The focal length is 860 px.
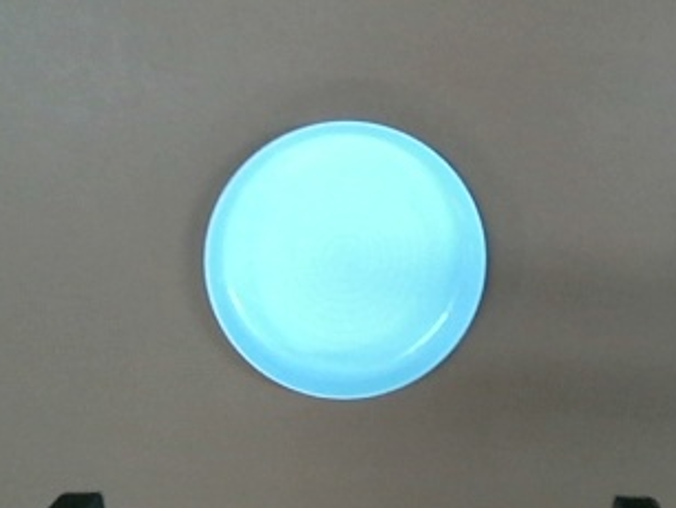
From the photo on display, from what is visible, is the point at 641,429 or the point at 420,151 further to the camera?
the point at 641,429

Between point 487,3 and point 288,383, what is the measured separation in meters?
0.29

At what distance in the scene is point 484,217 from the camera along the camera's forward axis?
23.15 inches

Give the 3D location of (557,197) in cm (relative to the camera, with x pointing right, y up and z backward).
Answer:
(15.4, 3.9, -58.8)

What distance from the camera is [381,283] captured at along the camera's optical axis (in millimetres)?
586

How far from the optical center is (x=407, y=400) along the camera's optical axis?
0.60 metres

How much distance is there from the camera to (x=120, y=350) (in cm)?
59.2

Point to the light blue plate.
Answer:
[347, 261]

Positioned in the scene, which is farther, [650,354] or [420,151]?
[650,354]

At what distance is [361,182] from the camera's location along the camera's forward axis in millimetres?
577

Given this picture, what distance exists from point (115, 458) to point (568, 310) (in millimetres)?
329

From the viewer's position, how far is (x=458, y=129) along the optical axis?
580 mm

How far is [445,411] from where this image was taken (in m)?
0.60

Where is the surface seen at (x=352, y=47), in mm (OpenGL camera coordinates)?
(10, 139, -571)

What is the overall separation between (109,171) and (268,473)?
233mm

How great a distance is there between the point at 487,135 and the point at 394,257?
4.13 inches

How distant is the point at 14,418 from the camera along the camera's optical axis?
59.5 cm

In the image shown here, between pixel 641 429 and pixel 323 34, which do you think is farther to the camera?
pixel 641 429
